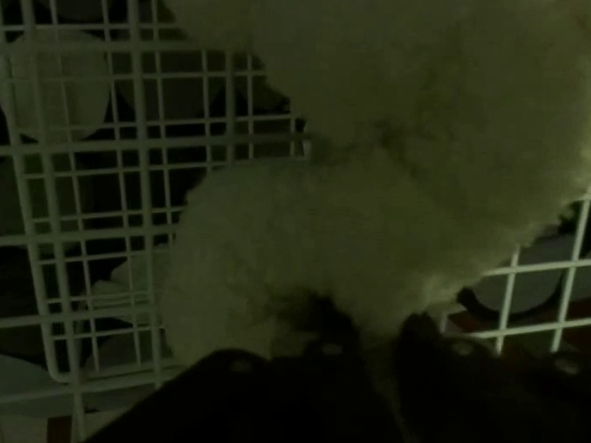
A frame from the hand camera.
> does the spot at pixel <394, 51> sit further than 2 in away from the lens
yes
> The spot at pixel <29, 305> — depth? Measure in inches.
21 in
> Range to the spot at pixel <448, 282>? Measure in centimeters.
15 cm
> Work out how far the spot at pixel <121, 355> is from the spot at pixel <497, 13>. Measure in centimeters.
46 cm
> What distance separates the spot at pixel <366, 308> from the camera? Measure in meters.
0.15 m
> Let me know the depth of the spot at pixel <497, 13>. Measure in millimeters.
126 mm
